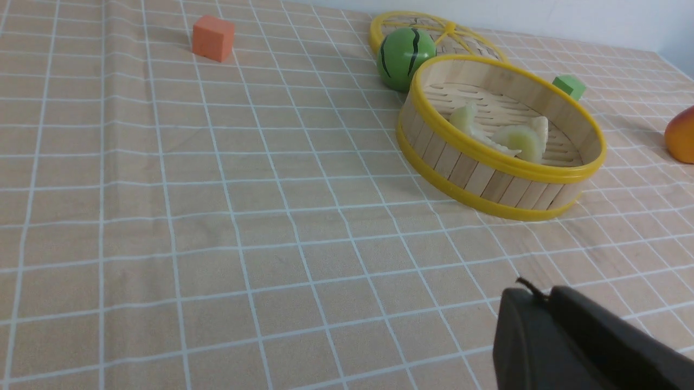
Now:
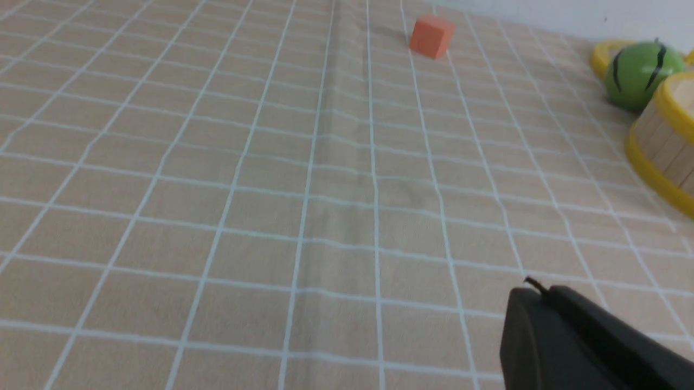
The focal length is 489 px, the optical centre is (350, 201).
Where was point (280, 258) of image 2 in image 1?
[82, 337]
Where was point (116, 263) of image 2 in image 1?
out of view
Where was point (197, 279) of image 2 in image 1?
[1, 383]
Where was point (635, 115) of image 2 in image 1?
[403, 98]
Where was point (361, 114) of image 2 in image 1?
[150, 146]
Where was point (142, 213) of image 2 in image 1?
out of view
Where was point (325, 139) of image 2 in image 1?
[113, 187]
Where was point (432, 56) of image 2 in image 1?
[218, 60]
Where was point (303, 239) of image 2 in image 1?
[104, 309]
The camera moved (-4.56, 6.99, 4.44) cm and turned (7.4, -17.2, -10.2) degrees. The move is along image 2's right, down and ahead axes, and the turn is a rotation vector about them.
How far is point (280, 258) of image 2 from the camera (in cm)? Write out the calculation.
Same point in image 1: (82, 337)
Lens distortion: small
Without the rotation = (82, 337) rotated by (-7.4, 17.2, 10.2) degrees = (221, 354)
Parallax in y = 354 - 258 = 96 px
Pixels from centre = 354 - 201 = 153 px
Depth = (focal length * move down - pixels from centre * move ahead) / parallax = (489 * 6.99 - 153 * 4.44) / 96 = (3418.11 - 679.32) / 96 = 2738.79 / 96 = 28.5 cm
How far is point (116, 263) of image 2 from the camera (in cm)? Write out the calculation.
Same point in image 1: out of view, so can't triangulate
Depth by eye: about 26.3 cm
